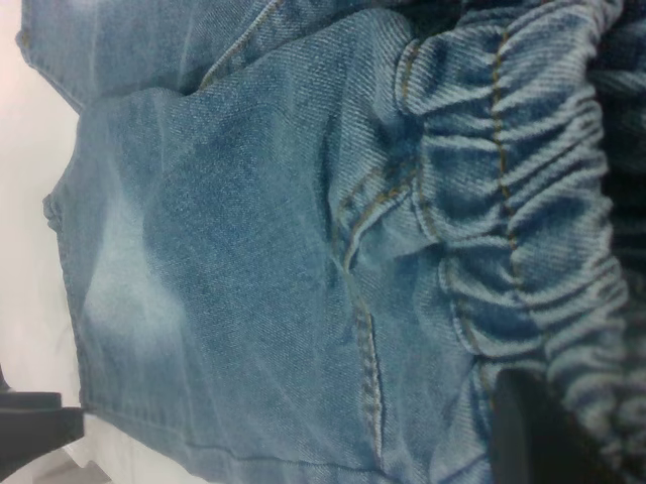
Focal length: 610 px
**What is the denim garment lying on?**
A white surface

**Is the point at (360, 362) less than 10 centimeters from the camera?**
no

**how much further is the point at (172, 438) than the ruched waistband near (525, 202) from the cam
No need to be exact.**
about 25 centimeters

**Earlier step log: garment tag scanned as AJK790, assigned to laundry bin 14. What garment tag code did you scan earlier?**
AJK790

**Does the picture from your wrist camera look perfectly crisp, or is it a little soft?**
A little soft

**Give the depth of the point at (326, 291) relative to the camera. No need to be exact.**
about 23 centimeters

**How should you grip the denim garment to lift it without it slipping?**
Pinch a thick fold of the fabric firmly and lift it slowly.

